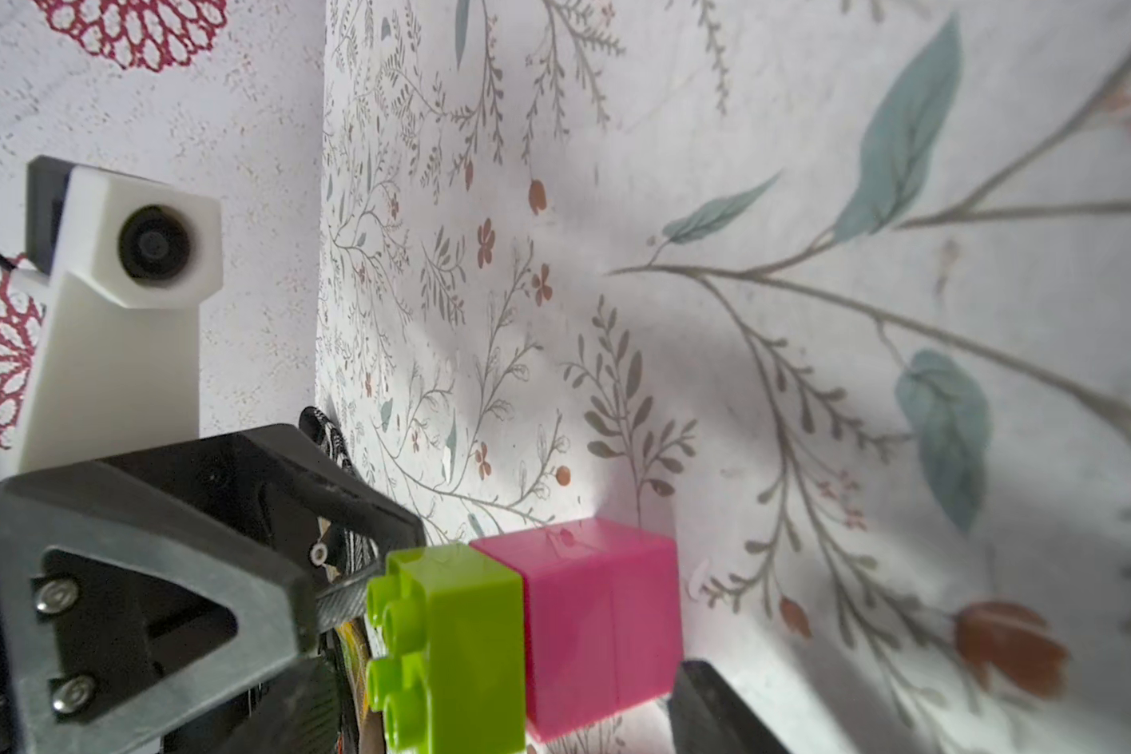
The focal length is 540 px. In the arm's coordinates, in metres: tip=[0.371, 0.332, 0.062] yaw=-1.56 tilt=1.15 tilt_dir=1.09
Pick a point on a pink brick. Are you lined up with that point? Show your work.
Pink brick: at (600, 569)
Where the gripper would land if it went straight down: (702, 637)
Gap right in the image ~ -0.008 m
Gap up in the image ~ 0.014 m
Image right, in the arm's axes = (cos(yaw), sin(yaw)) = (cos(-1.56), sin(-1.56)) = (0.011, -1.000)
Image up, in the arm's axes = (-sin(yaw), cos(yaw)) = (1.000, 0.011)
Move = gap right * image right + gap up * image up = -0.008 * (0.011, -1.000) + 0.014 * (1.000, 0.011) = (0.014, 0.008) m
New position = tip + move = (0.371, 0.332) + (0.014, 0.008) = (0.385, 0.340) m
Distance to move = sqrt(0.014**2 + 0.008**2) = 0.016 m
Lined up (within 0.02 m)? 0.016 < 0.02, so yes
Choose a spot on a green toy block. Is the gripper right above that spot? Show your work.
Green toy block: at (446, 600)
Where the gripper would land if it went straight down: (702, 637)
Gap right in the image ~ -0.009 m
Gap up in the image ~ 0.014 m
Image right, in the arm's axes = (cos(yaw), sin(yaw)) = (cos(-1.56), sin(-1.56)) = (0.011, -1.000)
Image up, in the arm's axes = (-sin(yaw), cos(yaw)) = (1.000, 0.011)
Move = gap right * image right + gap up * image up = -0.009 * (0.011, -1.000) + 0.014 * (1.000, 0.011) = (0.014, 0.009) m
New position = tip + move = (0.371, 0.332) + (0.014, 0.009) = (0.385, 0.341) m
Distance to move = sqrt(0.014**2 + 0.009**2) = 0.017 m
Lined up (within 0.02 m)? 0.017 < 0.02, so yes
